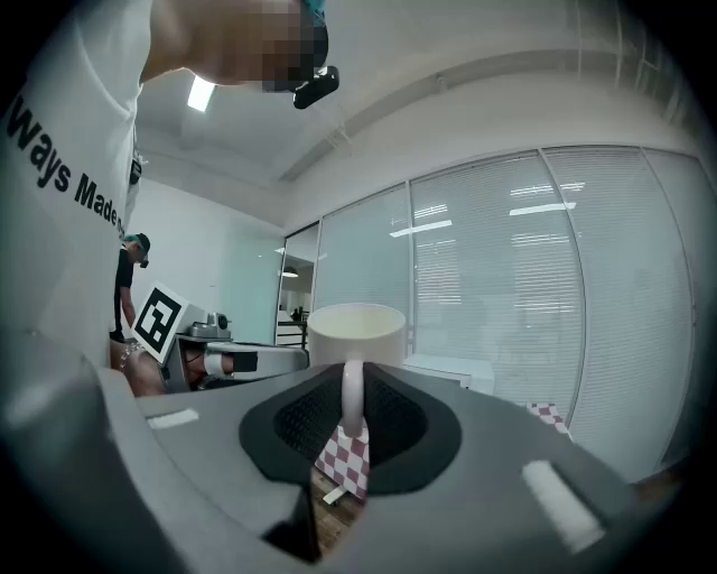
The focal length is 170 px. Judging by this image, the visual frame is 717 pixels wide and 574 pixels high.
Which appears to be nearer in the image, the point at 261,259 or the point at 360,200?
the point at 360,200

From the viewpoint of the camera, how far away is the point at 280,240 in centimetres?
285.8

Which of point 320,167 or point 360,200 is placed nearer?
point 360,200

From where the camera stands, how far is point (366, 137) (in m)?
1.965

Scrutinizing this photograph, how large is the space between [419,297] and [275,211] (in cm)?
299.3

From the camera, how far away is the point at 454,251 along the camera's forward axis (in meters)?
1.153

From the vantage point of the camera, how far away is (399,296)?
4.464 feet

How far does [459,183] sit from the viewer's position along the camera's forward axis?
117.8cm

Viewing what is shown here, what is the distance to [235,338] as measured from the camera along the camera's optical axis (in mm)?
2201

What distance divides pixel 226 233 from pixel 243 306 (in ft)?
3.828

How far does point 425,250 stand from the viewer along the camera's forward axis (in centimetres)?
129.3

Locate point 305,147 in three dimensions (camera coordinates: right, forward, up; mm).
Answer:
(-862, 2220, 2190)

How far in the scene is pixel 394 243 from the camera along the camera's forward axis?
4.818 ft

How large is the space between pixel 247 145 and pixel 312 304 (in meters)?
2.985

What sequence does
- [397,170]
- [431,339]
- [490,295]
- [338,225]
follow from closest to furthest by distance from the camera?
1. [490,295]
2. [431,339]
3. [397,170]
4. [338,225]

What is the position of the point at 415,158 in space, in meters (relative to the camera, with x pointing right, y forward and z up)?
(0.574, 1.456, 1.282)

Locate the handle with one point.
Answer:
[352,396]

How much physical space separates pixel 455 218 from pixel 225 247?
2952 millimetres

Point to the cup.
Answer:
(356, 324)
